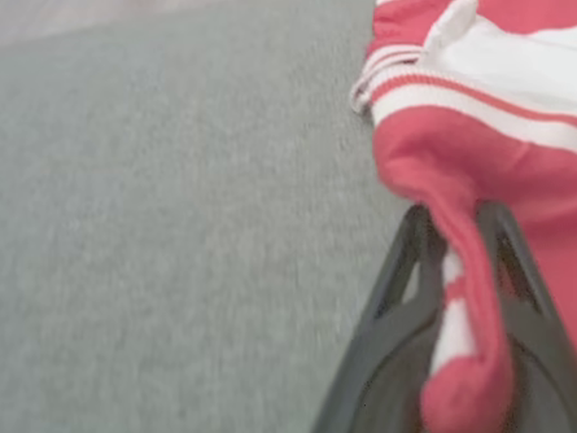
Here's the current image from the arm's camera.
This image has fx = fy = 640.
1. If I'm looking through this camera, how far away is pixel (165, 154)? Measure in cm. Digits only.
23.2
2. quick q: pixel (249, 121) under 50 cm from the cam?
yes
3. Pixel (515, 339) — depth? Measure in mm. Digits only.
72
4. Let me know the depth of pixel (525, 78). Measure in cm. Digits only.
17.3
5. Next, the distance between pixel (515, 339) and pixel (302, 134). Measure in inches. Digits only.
6.0
